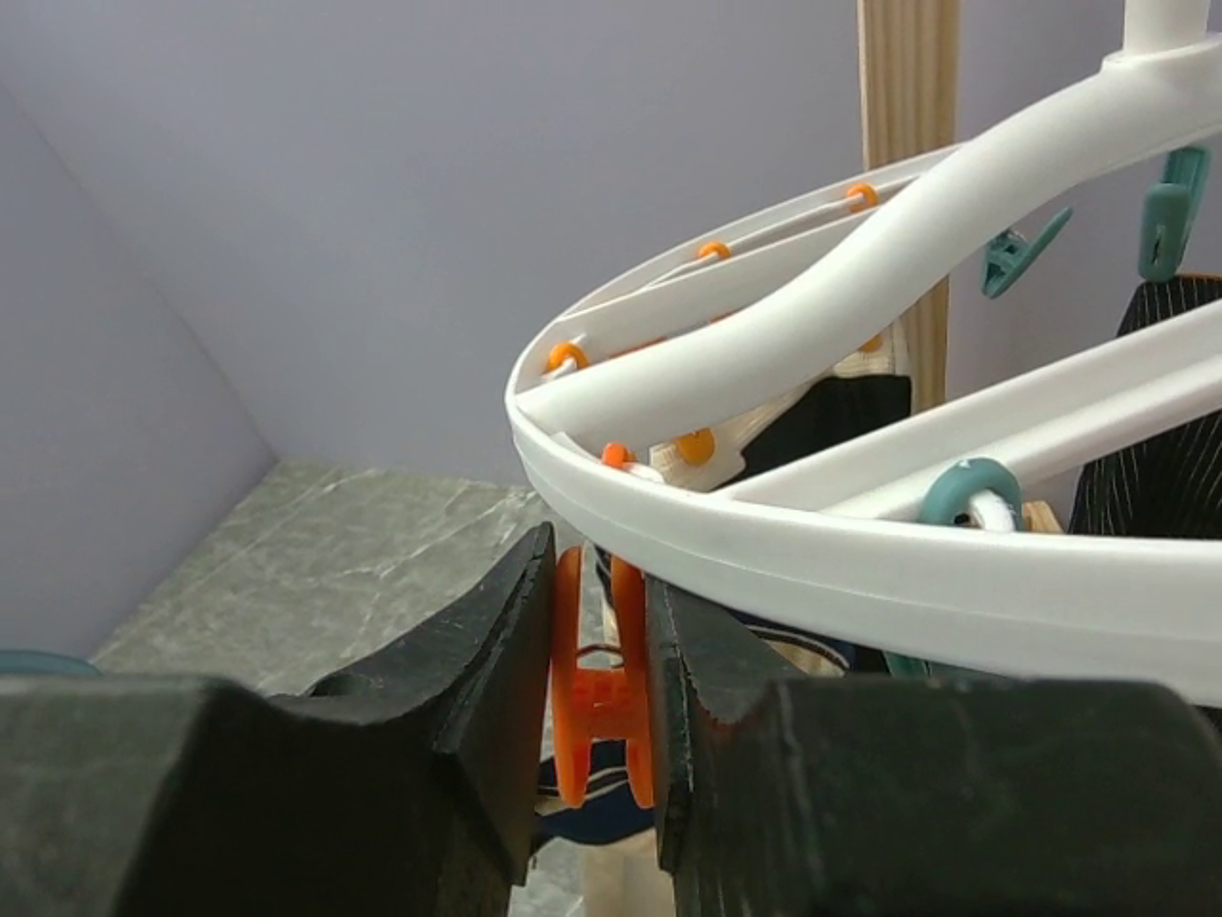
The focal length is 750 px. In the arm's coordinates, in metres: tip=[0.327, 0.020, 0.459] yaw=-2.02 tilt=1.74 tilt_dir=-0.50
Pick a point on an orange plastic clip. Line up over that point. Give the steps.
Orange plastic clip: at (602, 707)
Going straight down, the gripper lands at: (599, 547)
Error right in the picture ≈ -0.003 m
Error up in the picture ≈ -0.026 m
Picture right, in the arm's axes = (cos(yaw), sin(yaw)) = (cos(-2.02), sin(-2.02)) = (-0.434, -0.901)
Picture up, in the arm's axes = (-sin(yaw), cos(yaw)) = (0.901, -0.434)
Move = error right × picture right + error up × picture up = -0.003 × (-0.434, -0.901) + (-0.026) × (0.901, -0.434) = (-0.022, 0.014) m
New position = tip + move = (0.327, 0.020) + (-0.022, 0.014) = (0.305, 0.034) m
Distance to move = √((-0.022)² + 0.014²) = 0.026 m
Lined up before moving (within 0.02 m)? 0.026 ≥ 0.02, so no
